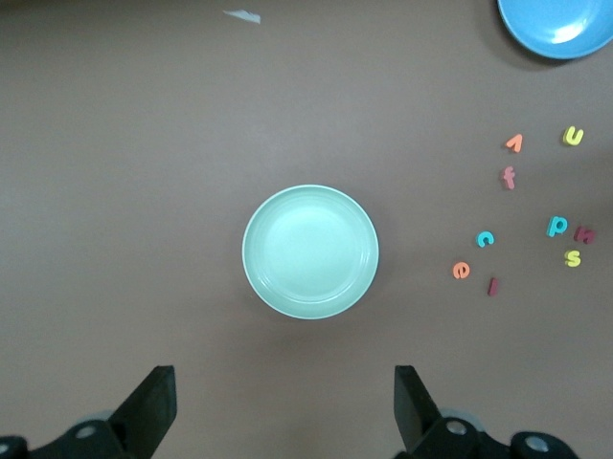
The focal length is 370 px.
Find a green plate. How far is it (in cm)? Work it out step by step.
Position in the image: (311, 251)
Opposite edges: (241, 251), (378, 251)
Size in the image = 378 - 241 = 137 px
Actual size: about 19.8 cm
Distance = focal length * actual size / size in the image = 370 * 19.8 / 137 = 53.5 cm
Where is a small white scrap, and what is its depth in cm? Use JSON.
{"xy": [241, 15], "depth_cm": 52.6}
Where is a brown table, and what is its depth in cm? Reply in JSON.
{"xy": [125, 191], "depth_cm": 54.7}
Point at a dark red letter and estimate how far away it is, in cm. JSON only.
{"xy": [584, 234], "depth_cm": 56.2}
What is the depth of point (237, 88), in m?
0.536
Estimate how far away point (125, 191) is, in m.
0.547
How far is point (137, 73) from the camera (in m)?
0.531
